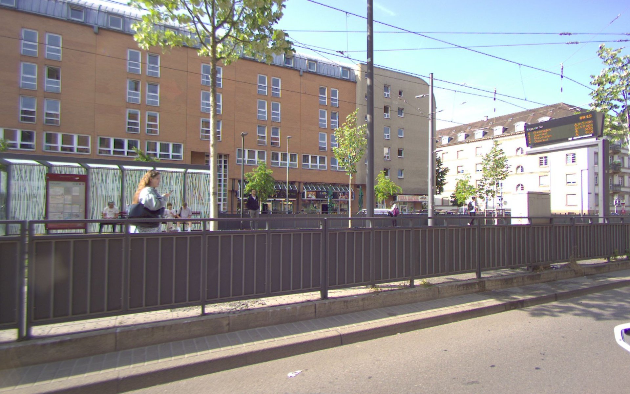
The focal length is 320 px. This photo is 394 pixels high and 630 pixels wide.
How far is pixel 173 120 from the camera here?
32382mm

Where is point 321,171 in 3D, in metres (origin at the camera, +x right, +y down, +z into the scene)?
(0.55, -3.29, 39.77)

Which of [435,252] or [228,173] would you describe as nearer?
[435,252]

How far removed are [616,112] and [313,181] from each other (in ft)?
113

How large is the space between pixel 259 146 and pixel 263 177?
7.90 m

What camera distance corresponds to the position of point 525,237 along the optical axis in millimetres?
5862

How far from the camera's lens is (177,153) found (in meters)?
33.7

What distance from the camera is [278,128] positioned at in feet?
123

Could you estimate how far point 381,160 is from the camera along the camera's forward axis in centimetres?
4308

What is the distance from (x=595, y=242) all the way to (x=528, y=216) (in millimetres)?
2371

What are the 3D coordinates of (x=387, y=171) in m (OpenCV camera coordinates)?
(9.43, -3.64, 43.74)

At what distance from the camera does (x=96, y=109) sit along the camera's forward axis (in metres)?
29.5

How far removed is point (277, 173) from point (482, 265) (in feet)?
108

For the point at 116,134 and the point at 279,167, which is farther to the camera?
the point at 279,167

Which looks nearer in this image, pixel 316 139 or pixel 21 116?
pixel 21 116

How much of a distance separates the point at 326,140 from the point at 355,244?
121 ft

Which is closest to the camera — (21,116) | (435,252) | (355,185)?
(435,252)

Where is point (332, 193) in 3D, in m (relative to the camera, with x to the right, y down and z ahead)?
(1.90, -0.68, 39.82)

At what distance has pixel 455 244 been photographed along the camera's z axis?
198 inches

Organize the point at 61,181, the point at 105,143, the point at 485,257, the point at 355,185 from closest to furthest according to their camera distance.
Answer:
the point at 485,257 < the point at 61,181 < the point at 105,143 < the point at 355,185

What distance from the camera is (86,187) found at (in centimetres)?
1291

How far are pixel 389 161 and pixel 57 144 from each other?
35.9 meters

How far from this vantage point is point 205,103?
13.2 feet
